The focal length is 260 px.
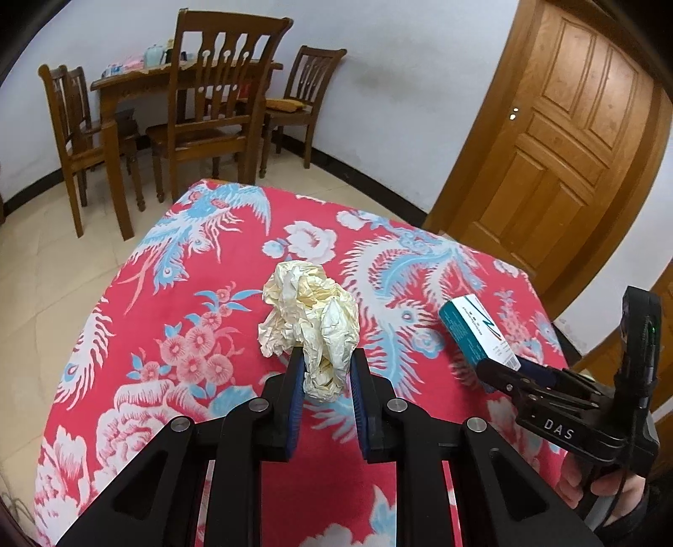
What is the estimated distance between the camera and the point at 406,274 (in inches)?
11.11

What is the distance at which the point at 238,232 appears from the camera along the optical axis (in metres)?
0.258

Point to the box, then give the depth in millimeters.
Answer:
[475,330], 192 millimeters

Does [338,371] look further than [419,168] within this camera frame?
No

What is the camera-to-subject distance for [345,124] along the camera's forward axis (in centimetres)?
146.9

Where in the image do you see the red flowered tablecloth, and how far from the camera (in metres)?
(177, 295), 0.189 metres

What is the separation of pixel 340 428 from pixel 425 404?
7.2cm

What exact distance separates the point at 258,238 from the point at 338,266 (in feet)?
0.288

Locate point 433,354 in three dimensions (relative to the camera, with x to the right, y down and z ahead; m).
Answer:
(0.092, 0.060, 0.215)

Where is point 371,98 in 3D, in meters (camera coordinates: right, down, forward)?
(0.247, -1.155, 1.258)

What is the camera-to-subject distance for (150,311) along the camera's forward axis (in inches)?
6.76

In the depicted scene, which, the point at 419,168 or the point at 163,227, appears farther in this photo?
the point at 419,168

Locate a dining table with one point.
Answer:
[126,84]

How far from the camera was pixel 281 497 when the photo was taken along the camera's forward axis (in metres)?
0.115

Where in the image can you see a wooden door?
[560,139]

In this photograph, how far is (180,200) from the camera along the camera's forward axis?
0.273m

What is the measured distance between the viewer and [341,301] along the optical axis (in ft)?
0.412

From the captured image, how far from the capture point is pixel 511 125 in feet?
3.163

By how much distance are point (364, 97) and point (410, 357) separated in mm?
1645

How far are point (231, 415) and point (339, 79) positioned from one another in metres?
1.879

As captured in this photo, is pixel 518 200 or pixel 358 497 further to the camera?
pixel 518 200
